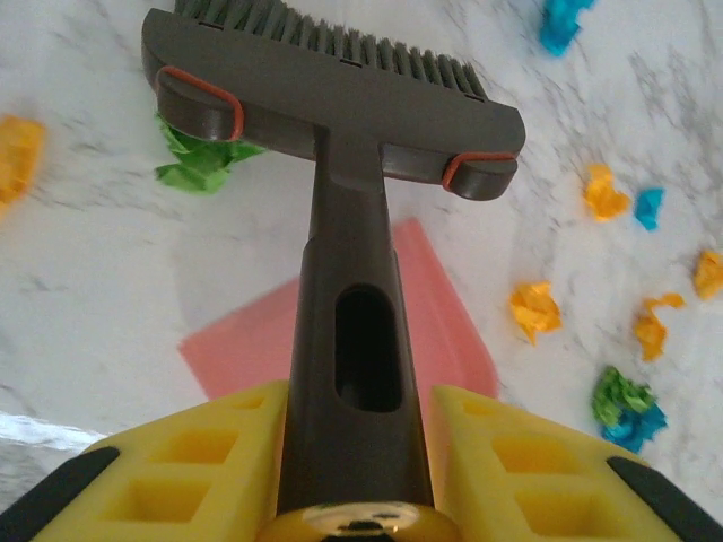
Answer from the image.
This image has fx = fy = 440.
Could you estimate how far the green scrap near (203, 160) is from the camera? A rough figure will do. Don't use digits.
=> One hundred ninety-six millimetres
which is nearer, pixel (502, 232) or the brush near (339, 226)
=> The brush near (339, 226)
distance from camera to pixel (384, 478)? A rough figure will do. Don't use digits.
=> Sixty-seven millimetres
Identify whichever of pixel (289, 220) and pixel (347, 393) lies farther from the camera.
=> Pixel (289, 220)
The brush near (339, 226) from the green scrap near (203, 160), distance? A rough figure will do. Don't use digits.
=> One hundred eleven millimetres
Need depth of pixel (512, 155) from the camera. A rough figure will do. Don't use digits.
=> One hundred seventy-three millimetres
Estimate how far pixel (512, 155) lies from pixel (502, 232) in the physical scene. A rough figure will do. Don't use digits.
=> One hundred forty-one millimetres
Do you think pixel (568, 316) or pixel (33, 186) is closer to the camera?
=> Pixel (33, 186)
